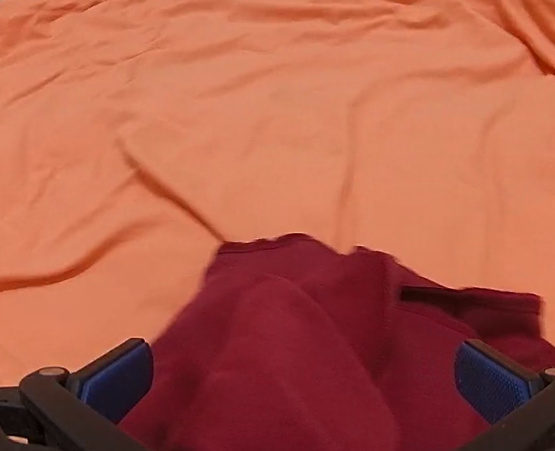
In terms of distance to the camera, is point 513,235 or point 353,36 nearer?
point 513,235

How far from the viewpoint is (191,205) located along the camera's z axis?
38.0 centimetres

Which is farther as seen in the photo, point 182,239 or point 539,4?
point 539,4

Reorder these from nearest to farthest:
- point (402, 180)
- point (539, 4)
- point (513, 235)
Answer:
point (513, 235), point (402, 180), point (539, 4)

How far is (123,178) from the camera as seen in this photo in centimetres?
44.3

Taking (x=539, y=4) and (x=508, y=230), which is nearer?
(x=508, y=230)

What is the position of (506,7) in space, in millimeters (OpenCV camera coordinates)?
(349, -339, 614)

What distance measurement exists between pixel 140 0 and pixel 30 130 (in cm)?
58.2

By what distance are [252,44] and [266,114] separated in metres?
0.237

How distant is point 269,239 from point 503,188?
0.694 feet

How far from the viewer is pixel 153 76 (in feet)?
2.046

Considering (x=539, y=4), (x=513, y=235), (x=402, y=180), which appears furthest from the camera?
(x=539, y=4)

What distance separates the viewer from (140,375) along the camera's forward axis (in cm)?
11.7

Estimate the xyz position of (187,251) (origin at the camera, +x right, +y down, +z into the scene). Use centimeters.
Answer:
(-6.7, 1.9, 35.1)

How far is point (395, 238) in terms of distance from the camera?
35.0 centimetres

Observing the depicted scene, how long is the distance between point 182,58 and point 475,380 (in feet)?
2.148

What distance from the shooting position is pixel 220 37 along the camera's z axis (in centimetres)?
71.1

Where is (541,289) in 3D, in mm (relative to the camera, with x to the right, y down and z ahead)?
(188, 46, 300)

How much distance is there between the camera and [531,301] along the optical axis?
246 mm

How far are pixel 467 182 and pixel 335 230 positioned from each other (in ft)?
0.434

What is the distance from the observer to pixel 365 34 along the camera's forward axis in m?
0.671

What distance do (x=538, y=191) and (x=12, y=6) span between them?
1.055 meters

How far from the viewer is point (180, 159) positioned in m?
0.436
